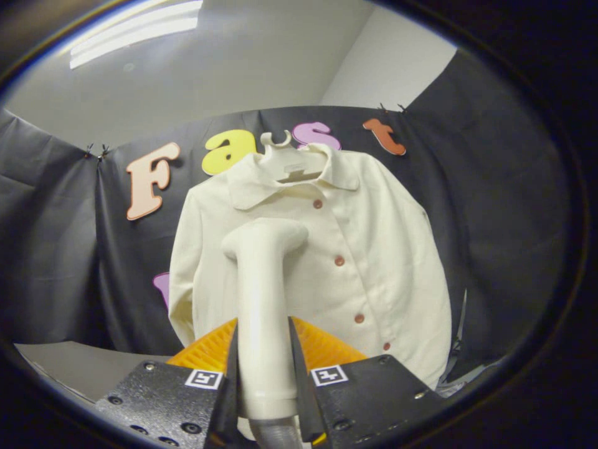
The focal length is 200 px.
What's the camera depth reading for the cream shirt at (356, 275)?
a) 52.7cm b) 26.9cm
b) 26.9cm
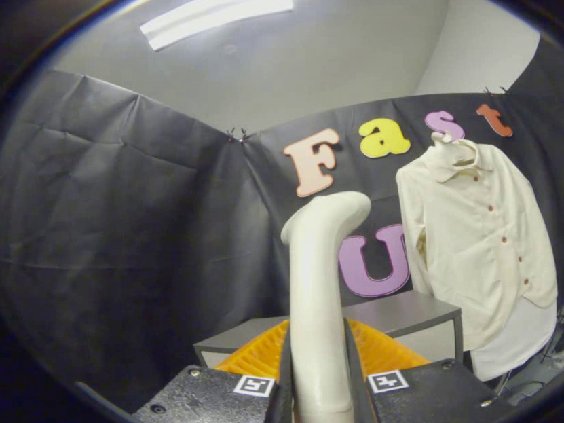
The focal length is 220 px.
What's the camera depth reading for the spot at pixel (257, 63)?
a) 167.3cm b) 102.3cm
a) 167.3cm
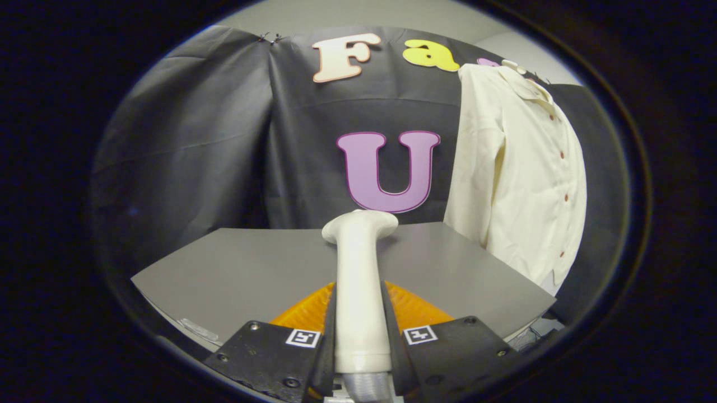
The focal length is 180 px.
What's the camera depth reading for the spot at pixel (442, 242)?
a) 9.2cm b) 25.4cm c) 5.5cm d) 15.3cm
b) 25.4cm
